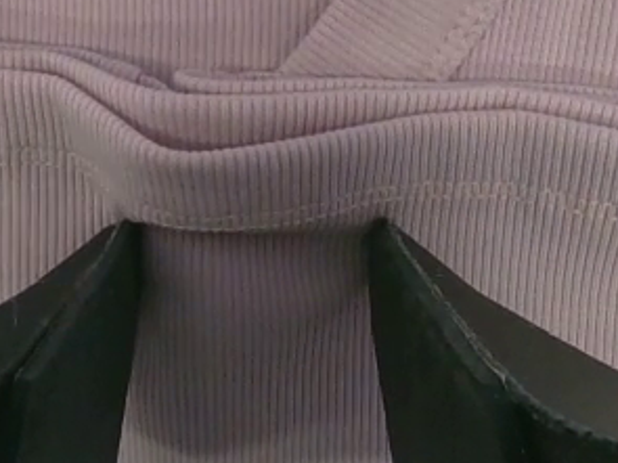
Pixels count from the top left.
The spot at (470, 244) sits 14.4 cm from the camera.
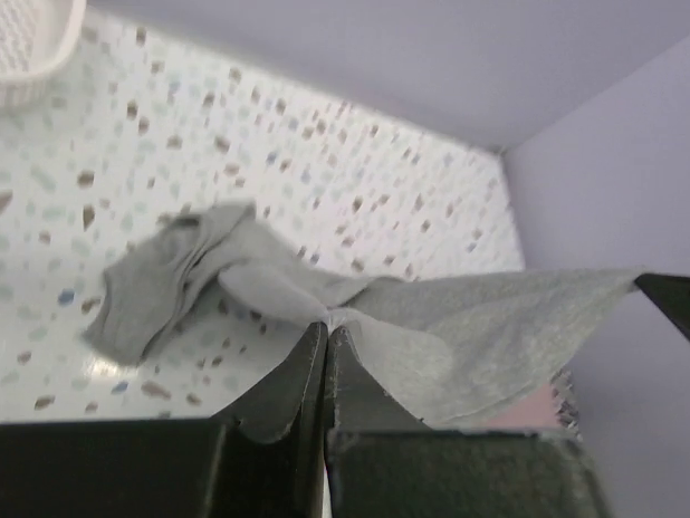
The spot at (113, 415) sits 41.9 cm from the camera.
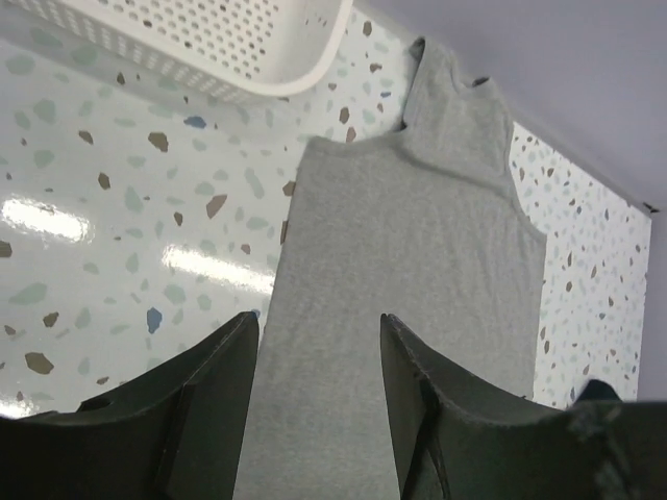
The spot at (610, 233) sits 73.7 cm from the camera.
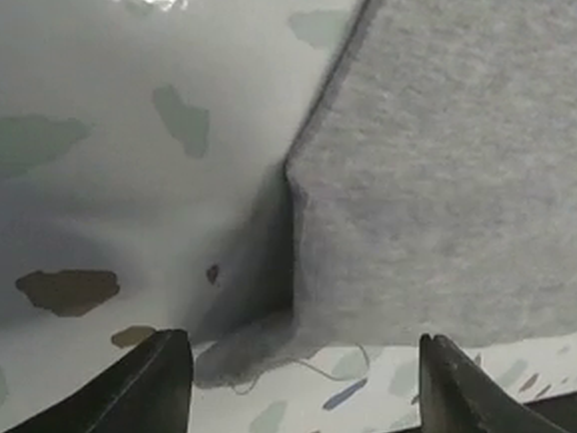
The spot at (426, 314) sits 23.3 cm from the camera.
